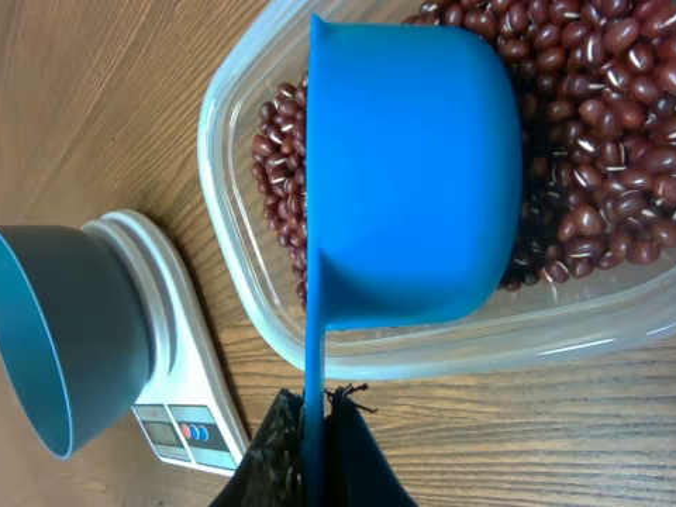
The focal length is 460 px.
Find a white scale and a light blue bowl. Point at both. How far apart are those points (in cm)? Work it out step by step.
White scale: pixel (185, 413), depth ≈ 35.1 cm
Light blue bowl: pixel (66, 318), depth ≈ 26.2 cm
Difference in the image plane ≈ 9.5 cm
Depth difference = 35.1 − 26.2 = 8.9 cm
Straight-line distance = √(difference in the image plane² + depth difference²) = √(9.5² + 8.9²) = 13.0 cm
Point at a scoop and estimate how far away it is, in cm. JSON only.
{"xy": [413, 141], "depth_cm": 9.6}
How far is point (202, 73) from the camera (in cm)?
28.1
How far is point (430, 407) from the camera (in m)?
0.220
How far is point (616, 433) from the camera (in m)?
0.166
